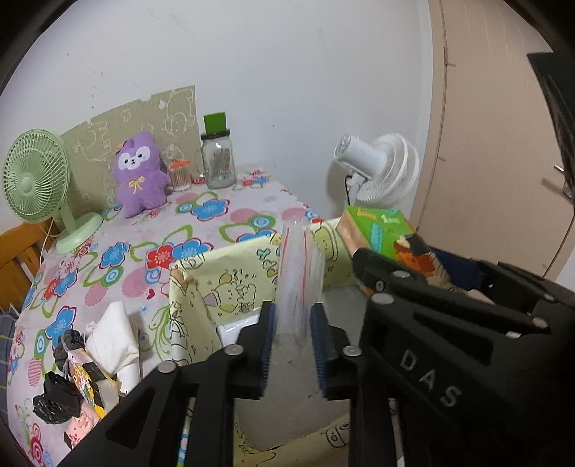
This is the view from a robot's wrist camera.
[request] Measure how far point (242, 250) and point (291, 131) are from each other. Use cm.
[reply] 61.0
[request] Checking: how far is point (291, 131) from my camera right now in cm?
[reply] 64.2
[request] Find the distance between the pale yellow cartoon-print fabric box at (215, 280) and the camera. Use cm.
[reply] 17.5
